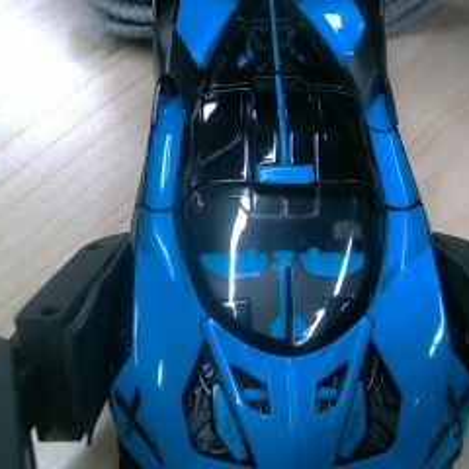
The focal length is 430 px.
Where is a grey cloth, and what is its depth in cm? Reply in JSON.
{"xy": [131, 22], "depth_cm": 15.4}
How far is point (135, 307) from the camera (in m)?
0.07
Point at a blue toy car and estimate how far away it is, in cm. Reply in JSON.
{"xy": [290, 368], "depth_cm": 6.8}
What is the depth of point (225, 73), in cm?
9.1
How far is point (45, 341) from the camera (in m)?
0.06
